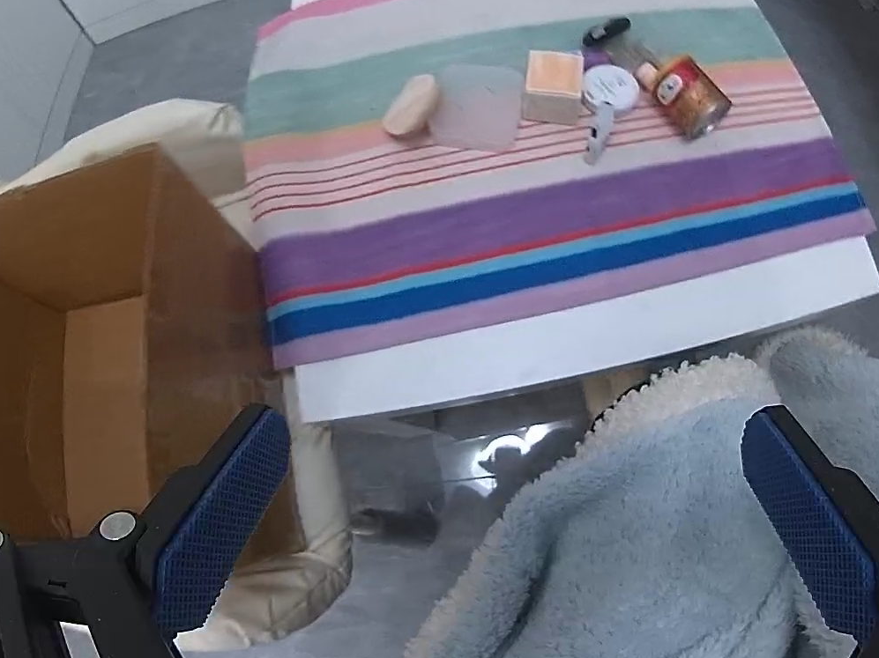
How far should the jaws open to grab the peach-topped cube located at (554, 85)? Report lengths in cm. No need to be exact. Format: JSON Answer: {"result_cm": 5}
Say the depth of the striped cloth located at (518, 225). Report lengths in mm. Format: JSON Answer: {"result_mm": 470}
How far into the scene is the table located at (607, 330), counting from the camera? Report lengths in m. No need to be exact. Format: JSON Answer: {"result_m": 0.44}
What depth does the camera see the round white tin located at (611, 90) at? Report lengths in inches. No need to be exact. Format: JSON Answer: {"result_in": 20}
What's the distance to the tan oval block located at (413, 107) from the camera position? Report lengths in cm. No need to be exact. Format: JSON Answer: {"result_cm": 47}
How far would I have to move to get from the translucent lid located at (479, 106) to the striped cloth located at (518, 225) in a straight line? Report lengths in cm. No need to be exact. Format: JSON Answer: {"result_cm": 12}
